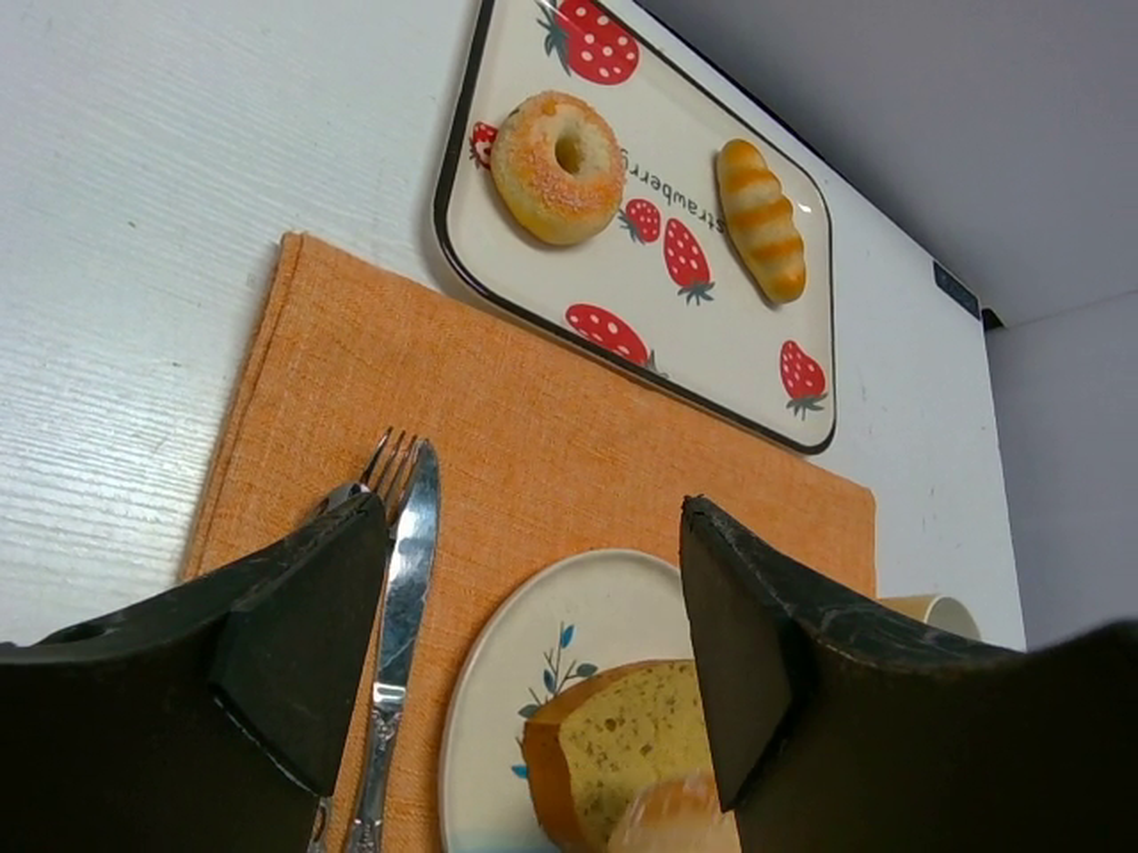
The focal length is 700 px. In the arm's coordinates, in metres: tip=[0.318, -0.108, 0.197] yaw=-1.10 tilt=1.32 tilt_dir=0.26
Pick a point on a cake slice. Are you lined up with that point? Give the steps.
Cake slice: pixel (614, 738)
Going straight down, the gripper lands at: (268, 593)
Offset right in the picture ≈ 0.155 m
Offset up in the picture ≈ -0.057 m
Picture right, in the arm's axes = (cos(yaw), sin(yaw)) = (cos(-1.10), sin(-1.10)) = (0.454, -0.891)
Picture up, in the arm's axes = (-sin(yaw), cos(yaw)) = (0.891, 0.454)
Move = offset right · picture right + offset up · picture up = 0.155 · (0.454, -0.891) + (-0.057) · (0.891, 0.454) = (0.020, -0.164) m
Target = tip + move = (0.318, -0.108) + (0.020, -0.164) = (0.338, -0.272) m
Distance to move = √(0.020² + (-0.164)²) = 0.165 m
Lined up (within 0.02 m)? 0.165 ≥ 0.02, so no
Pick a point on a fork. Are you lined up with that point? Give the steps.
Fork: pixel (383, 471)
Going straight down, the gripper lands at: (268, 593)
Offset right in the picture ≈ 0.037 m
Offset up in the picture ≈ 0.055 m
Picture right, in the arm's axes = (cos(yaw), sin(yaw)) = (cos(-1.10), sin(-1.10)) = (0.454, -0.891)
Picture up, in the arm's axes = (-sin(yaw), cos(yaw)) = (0.891, 0.454)
Move = offset right · picture right + offset up · picture up = 0.037 · (0.454, -0.891) + 0.055 · (0.891, 0.454) = (0.066, -0.008) m
Target = tip + move = (0.318, -0.108) + (0.066, -0.008) = (0.384, -0.116) m
Distance to move = √(0.066² + (-0.008)²) = 0.066 m
Lined up (within 0.02 m)? 0.066 ≥ 0.02, so no
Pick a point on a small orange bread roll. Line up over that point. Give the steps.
Small orange bread roll: pixel (662, 814)
Going straight down, the gripper lands at: (268, 593)
Offset right in the picture ≈ 0.127 m
Offset up in the picture ≈ -0.081 m
Picture right, in the arm's axes = (cos(yaw), sin(yaw)) = (cos(-1.10), sin(-1.10)) = (0.454, -0.891)
Picture up, in the arm's axes = (-sin(yaw), cos(yaw)) = (0.891, 0.454)
Move = offset right · picture right + offset up · picture up = 0.127 · (0.454, -0.891) + (-0.081) · (0.891, 0.454) = (-0.015, -0.150) m
Target = tip + move = (0.318, -0.108) + (-0.015, -0.150) = (0.303, -0.258) m
Distance to move = √((-0.015)² + (-0.150)²) = 0.151 m
Lined up to begin with (within 0.02 m)? 0.151 ≥ 0.02, so no
